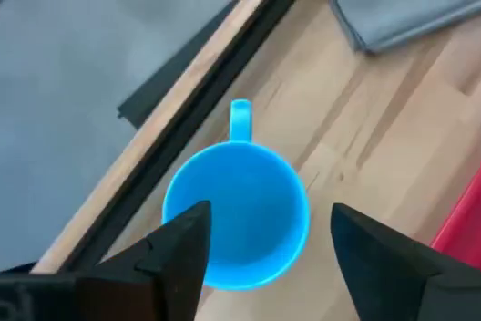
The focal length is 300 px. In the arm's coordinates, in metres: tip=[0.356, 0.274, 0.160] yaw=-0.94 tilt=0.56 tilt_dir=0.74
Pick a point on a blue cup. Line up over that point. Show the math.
Blue cup: at (239, 214)
Spot straight below the gripper: (273, 222)
Error right in the image ~ -0.023 m
Error up in the image ~ 0.006 m
Image right, in the arm's axes = (cos(yaw), sin(yaw)) = (cos(-0.94), sin(-0.94)) = (0.590, -0.808)
Image up, in the arm's axes = (-sin(yaw), cos(yaw)) = (0.808, 0.590)
Move = error right * image right + error up * image up = -0.023 * (0.590, -0.808) + 0.006 * (0.808, 0.590) = (-0.009, 0.022) m
Goal = tip + move = (0.356, 0.274) + (-0.009, 0.022) = (0.347, 0.296) m
Distance to move = sqrt((-0.009)**2 + 0.022**2) = 0.024 m
Lined up before moving (within 0.02 m)? 0.024 >= 0.02, so no
